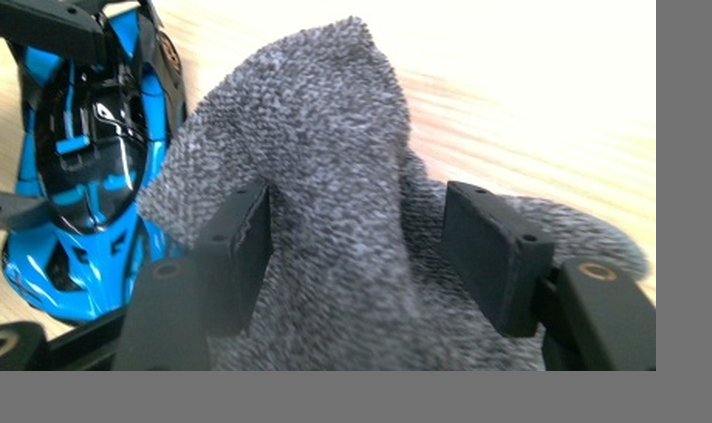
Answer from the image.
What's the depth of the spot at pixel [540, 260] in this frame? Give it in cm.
6.5 cm
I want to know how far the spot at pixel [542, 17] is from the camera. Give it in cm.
16.5 cm
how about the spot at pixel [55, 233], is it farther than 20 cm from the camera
no
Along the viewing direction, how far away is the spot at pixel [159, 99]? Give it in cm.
14.1 cm
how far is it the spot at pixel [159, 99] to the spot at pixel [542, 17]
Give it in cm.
18.4 cm
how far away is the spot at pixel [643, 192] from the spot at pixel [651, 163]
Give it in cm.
1.4 cm
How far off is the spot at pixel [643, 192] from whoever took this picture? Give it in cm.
12.8 cm
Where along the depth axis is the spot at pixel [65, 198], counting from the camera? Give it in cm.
12.3 cm
